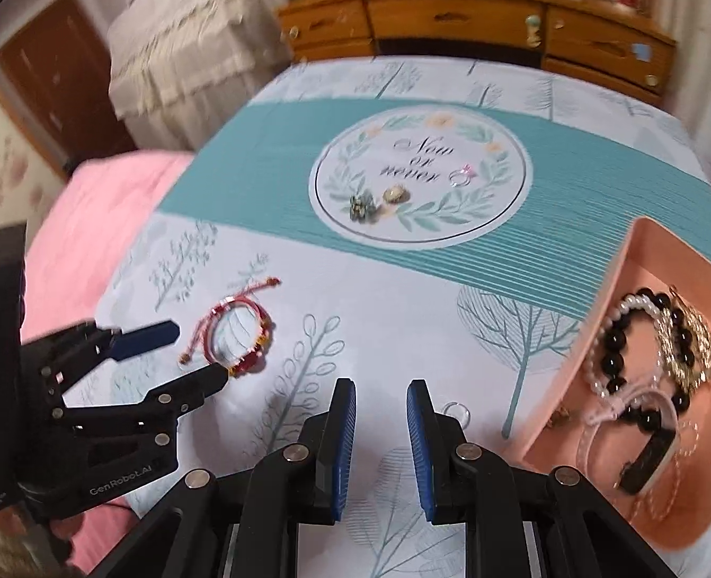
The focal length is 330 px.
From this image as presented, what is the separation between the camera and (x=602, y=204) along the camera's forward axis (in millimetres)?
207

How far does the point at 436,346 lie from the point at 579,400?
95 mm

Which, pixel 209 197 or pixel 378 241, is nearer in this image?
pixel 378 241

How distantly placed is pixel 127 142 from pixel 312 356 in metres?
2.67

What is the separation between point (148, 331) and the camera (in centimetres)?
18.6

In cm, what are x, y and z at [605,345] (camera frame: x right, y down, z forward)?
(14.9, 3.1, 15.0)

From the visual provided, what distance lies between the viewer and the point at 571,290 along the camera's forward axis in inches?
7.22

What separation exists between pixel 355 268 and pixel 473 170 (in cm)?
13.5

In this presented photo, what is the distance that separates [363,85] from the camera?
1.266ft

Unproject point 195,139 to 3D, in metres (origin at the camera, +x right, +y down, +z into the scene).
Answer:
(-0.849, -0.793, 1.438)

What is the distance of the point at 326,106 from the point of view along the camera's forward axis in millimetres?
376

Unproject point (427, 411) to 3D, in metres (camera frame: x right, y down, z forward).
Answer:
(0.022, 0.038, 0.095)

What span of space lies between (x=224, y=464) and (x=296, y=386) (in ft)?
0.26

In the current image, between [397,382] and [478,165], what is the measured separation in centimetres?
19.8

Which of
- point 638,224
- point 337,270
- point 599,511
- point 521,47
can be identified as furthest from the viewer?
point 521,47

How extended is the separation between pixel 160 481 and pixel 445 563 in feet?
0.72

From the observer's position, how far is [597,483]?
0.12m

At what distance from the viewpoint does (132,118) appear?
1531 millimetres

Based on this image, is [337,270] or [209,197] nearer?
[337,270]

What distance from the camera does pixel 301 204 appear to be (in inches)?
11.28

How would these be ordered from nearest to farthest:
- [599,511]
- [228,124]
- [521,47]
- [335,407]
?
[599,511] → [335,407] → [228,124] → [521,47]

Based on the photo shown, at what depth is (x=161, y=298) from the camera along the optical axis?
28.5 cm

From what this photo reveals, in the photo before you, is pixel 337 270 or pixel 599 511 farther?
pixel 337 270
